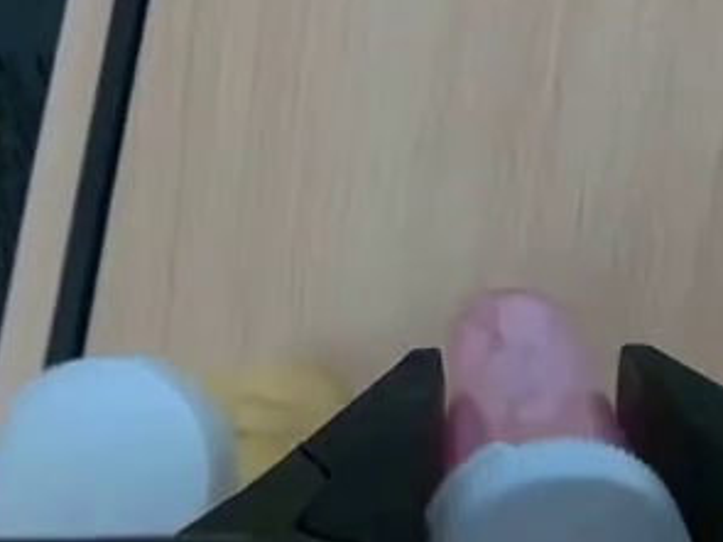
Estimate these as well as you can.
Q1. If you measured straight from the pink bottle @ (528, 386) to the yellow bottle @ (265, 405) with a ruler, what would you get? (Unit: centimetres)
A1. 5.2cm

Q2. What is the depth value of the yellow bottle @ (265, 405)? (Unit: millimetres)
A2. 131mm

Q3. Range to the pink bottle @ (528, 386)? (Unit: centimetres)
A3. 9.3cm

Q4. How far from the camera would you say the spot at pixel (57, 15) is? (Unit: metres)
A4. 0.540m

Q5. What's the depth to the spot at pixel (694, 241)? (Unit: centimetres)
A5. 13.4cm

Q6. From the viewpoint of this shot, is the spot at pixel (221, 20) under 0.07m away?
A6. No

